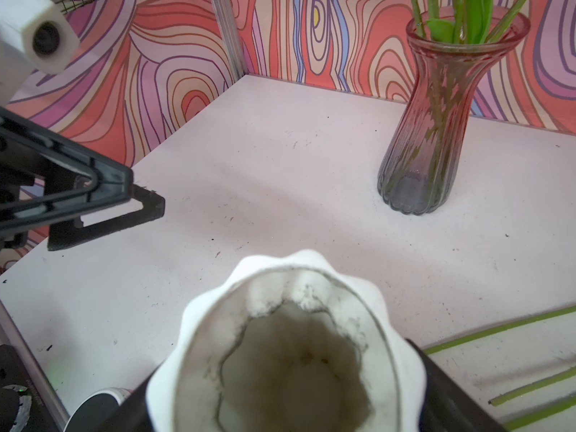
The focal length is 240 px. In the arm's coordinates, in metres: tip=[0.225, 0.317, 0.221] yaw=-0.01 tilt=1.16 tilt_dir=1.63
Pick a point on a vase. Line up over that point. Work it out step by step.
Vase: at (417, 171)
Where the gripper would land: (320, 398)
Gap right in the image ≈ 0.148 m
Gap up in the image ≈ 0.213 m
Image right, in the arm's axes = (cos(yaw), sin(yaw)) = (cos(-0.01), sin(-0.01)) = (1.000, -0.010)
Image up, in the arm's axes = (-sin(yaw), cos(yaw)) = (0.010, 1.000)
Move = gap right · image right + gap up · image up = 0.148 · (1.000, -0.010) + 0.213 · (0.010, 1.000) = (0.150, 0.212) m
Target = tip + move = (0.225, 0.317) + (0.150, 0.212) = (0.375, 0.529) m
Length of the move = √(0.150² + 0.212²) = 0.260 m
Lined up before the move (within 0.02 m)? 0.260 ≥ 0.02, so no
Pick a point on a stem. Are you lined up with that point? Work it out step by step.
Stem: at (563, 375)
Where the gripper would land: (320, 398)
Gap right in the image ≈ 0.240 m
Gap up in the image ≈ 0.012 m
Image right, in the arm's axes = (cos(yaw), sin(yaw)) = (cos(-0.01), sin(-0.01)) = (1.000, -0.010)
Image up, in the arm's axes = (-sin(yaw), cos(yaw)) = (0.010, 1.000)
Move = gap right · image right + gap up · image up = 0.240 · (1.000, -0.010) + 0.012 · (0.010, 1.000) = (0.240, 0.010) m
Target = tip + move = (0.225, 0.317) + (0.240, 0.010) = (0.465, 0.327) m
Length of the move = √(0.240² + 0.010²) = 0.240 m
Lined up (within 0.02 m)? 0.240 ≥ 0.02, so no
